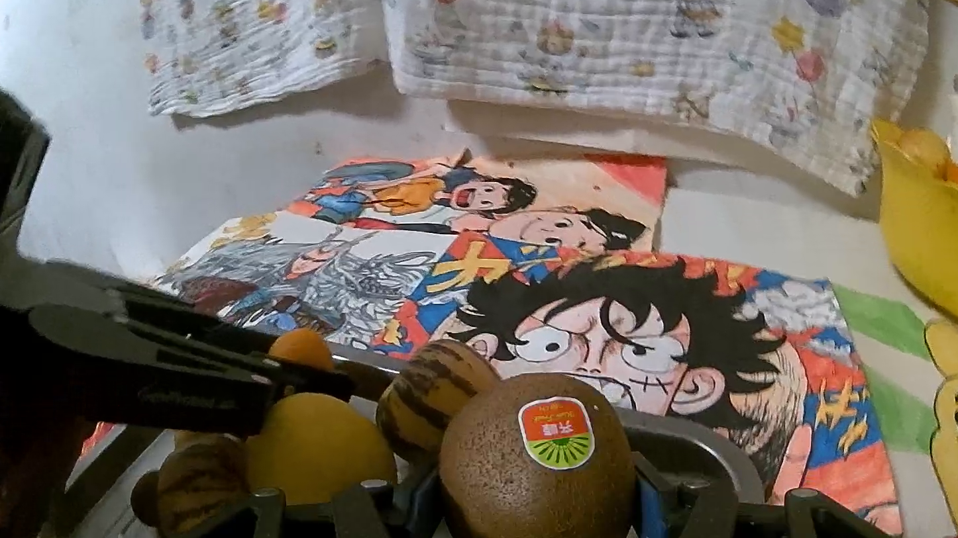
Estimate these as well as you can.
Operator: If the image were flipped left-to-right, on which side of the brown kiwi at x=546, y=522 would the yellow fruit at x=315, y=447 be, left or right? Format: JSON
Robot: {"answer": "right"}
Operator: Tap the brown kiwi on its left side, camera view. Does the brown kiwi end up farther or closer, relative to the yellow fruit at x=315, y=447? Format: JSON
Robot: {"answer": "farther"}
Operator: If this photo were flipped top-to-bottom, on which side of centre would the yellow bowl at x=955, y=256 be: left or right? Format: JSON
Robot: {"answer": "right"}
